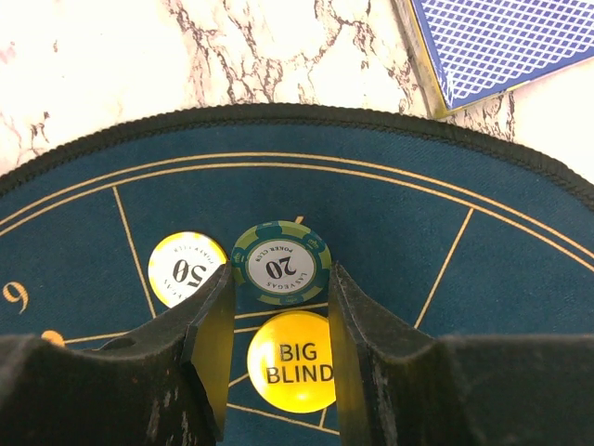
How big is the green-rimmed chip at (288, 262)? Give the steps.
Physical size ~ 4.0 cm
Edge pixels: (232, 262), (330, 262)
Size in the image = 330 - 232 = 98 px
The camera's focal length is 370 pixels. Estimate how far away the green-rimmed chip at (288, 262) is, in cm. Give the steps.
Depth = focal length * physical size / size in the image = 370 * 4.0 / 98 = 15.1 cm
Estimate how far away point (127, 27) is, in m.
0.17
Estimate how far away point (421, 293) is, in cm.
17.0
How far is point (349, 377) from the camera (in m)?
0.08
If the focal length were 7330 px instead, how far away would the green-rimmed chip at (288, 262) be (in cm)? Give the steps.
Depth = focal length * physical size / size in the image = 7330 * 4.0 / 98 = 299.2 cm
